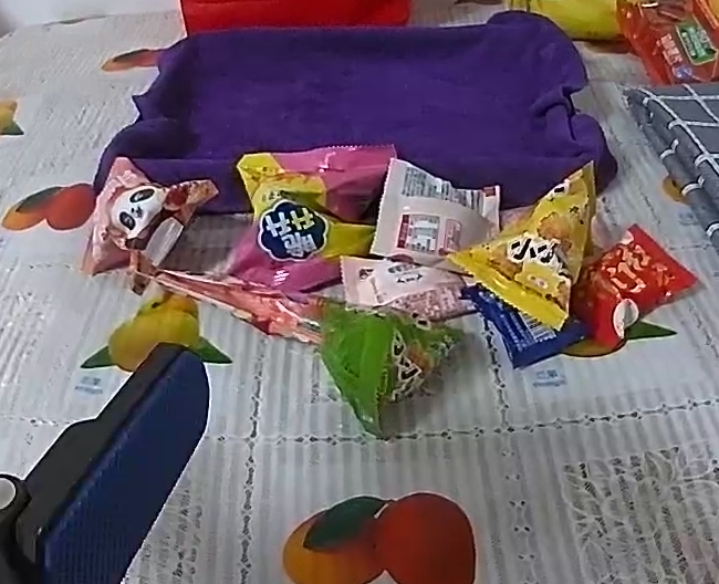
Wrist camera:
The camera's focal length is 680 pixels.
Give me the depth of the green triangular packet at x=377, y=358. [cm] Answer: 30.4 cm
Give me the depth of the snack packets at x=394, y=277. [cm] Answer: 38.1 cm
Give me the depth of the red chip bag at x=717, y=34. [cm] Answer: 51.5 cm
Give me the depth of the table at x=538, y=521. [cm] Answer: 29.0 cm
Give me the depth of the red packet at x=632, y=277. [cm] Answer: 35.9 cm
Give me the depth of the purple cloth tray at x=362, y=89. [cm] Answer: 55.4 cm
